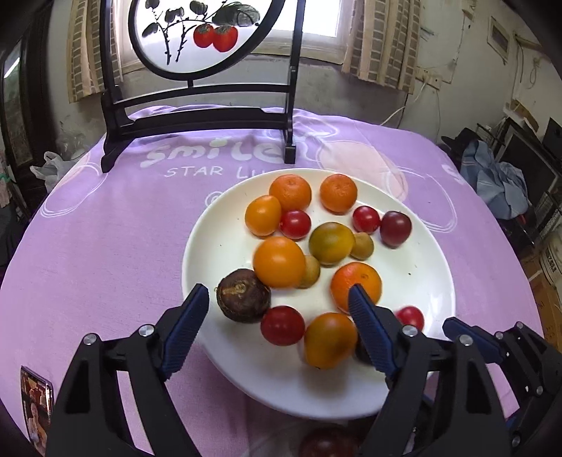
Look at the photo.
[request] Depth of point 301,333 from the viewer?
[reply] 5.5 inches
[request] How far does the camera sit from point 299,359?
[reply] 5.6 inches
[request] Tell me how far into the scene point 195,281 sits, measured from the camera.
[reply] 6.1 inches
[request] For point 269,400 and point 292,302, which is farther from the camera?
[reply] point 292,302
[request] Give the depth of point 326,268 relative to the camera.
[reply] 7.8 inches
[request] How far is point 188,381 from me, looking through this camera?
[reply] 4.9 inches
[request] dist point 292,302 to point 299,359?
[reply] 1.9 inches
